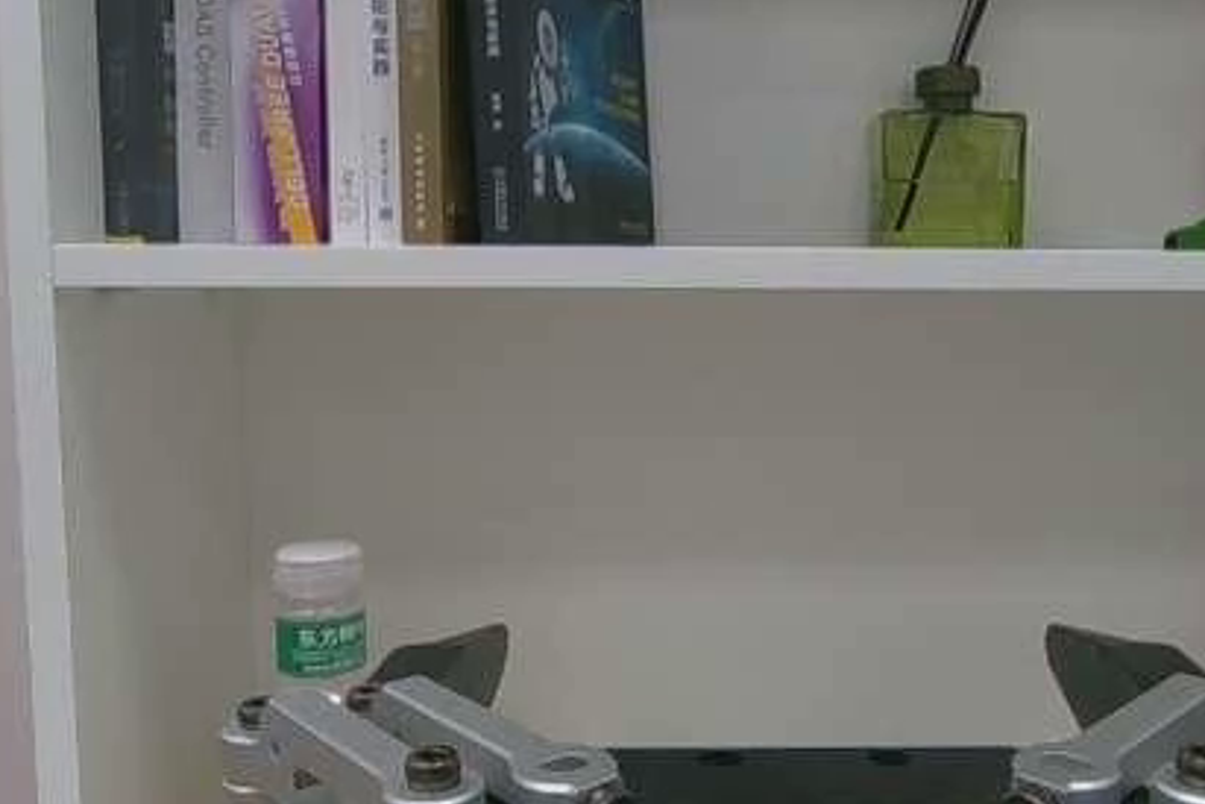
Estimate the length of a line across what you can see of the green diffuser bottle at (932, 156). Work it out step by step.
True size ≈ 9.5 cm
Opposite edges: (875, 156), (1027, 156)
Size in pixels = 1027 - 875 = 152 px
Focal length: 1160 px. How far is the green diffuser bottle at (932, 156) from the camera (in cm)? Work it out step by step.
Distance = focal length * true size / size in pixels = 1160 * 9.5 / 152 = 72.5 cm
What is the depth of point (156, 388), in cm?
59.4
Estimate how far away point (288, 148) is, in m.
0.552
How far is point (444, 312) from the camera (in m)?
0.738
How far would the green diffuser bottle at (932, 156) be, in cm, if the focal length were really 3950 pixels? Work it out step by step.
Distance = focal length * true size / size in pixels = 3950 * 9.5 / 152 = 246.9 cm
